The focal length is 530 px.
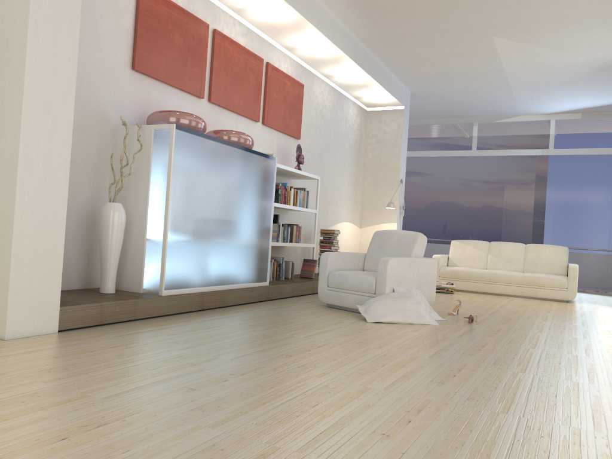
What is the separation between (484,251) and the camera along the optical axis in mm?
9004

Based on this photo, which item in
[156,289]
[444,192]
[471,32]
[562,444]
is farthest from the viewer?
[444,192]

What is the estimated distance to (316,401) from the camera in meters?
2.31

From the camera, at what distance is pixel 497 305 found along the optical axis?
687cm

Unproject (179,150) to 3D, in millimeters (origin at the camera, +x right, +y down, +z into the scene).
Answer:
(-1040, -652, 4362)

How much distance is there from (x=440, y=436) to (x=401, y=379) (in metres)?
0.79

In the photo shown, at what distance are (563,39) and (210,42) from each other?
4.70 m

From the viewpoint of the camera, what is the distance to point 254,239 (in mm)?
5458

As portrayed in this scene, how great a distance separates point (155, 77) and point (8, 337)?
280 centimetres

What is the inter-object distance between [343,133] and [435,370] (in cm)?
652

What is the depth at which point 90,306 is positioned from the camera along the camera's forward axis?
11.8 ft

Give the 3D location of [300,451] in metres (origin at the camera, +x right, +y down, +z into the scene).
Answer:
(-0.02, 0.73, 1.75)

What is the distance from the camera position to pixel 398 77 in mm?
9169

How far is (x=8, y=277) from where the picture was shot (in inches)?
121

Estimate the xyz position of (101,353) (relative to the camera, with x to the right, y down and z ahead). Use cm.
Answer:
(-112, 68, 291)

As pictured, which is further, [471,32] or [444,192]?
[444,192]

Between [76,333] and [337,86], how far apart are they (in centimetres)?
644

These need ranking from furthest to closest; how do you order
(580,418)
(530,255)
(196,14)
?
(530,255) > (196,14) > (580,418)

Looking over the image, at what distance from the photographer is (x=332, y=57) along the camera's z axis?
7383 millimetres

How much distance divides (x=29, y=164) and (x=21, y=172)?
73mm

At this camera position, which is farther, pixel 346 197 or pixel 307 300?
pixel 346 197

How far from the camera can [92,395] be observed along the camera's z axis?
218cm

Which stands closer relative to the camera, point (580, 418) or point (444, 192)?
point (580, 418)
